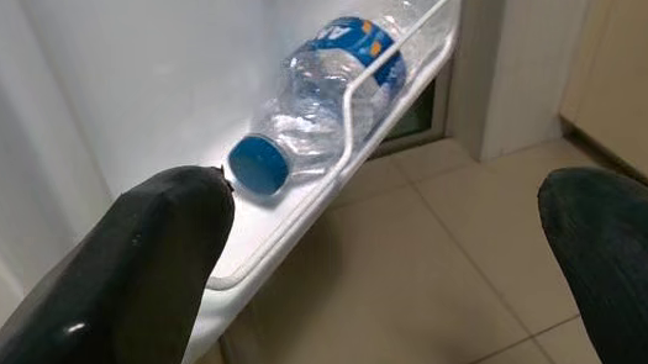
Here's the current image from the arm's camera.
Prompt: What depth would a depth sensor at the camera report for the bottle, in mm?
Response: 262 millimetres

Prompt: Find the true width of the blue cap. Give it in mm.
Response: 30 millimetres

Prompt: Please report the distance between the lens and the blue cap. Give it in mm.
Response: 241 millimetres

